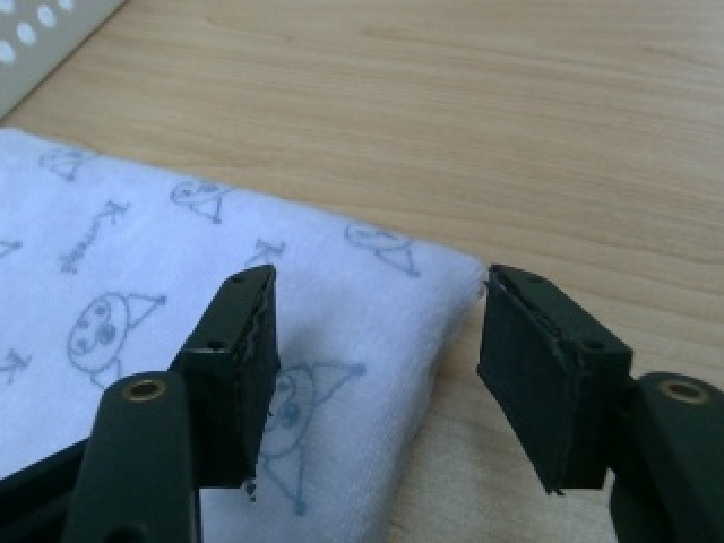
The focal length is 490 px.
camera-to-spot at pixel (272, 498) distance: 8.4 centimetres
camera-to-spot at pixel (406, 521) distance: 11.3 centimetres
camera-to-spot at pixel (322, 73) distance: 21.3 centimetres
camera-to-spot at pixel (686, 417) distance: 6.1 centimetres
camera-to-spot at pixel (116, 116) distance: 21.7 centimetres
